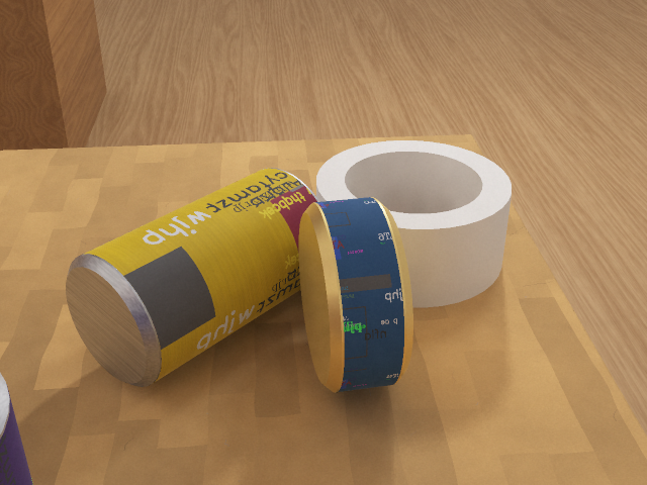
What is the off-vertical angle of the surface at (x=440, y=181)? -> 0°
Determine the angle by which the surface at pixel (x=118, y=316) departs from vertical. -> 0°
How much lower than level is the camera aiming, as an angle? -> 31°
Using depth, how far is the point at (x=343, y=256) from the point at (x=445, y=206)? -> 18.0 cm
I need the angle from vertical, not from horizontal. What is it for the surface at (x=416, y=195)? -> 0°
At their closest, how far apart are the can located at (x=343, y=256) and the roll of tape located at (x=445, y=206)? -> 1.2 cm
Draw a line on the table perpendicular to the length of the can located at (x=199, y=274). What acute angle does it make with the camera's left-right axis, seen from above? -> 41°
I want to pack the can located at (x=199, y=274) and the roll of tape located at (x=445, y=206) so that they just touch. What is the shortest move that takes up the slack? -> 0.7 cm
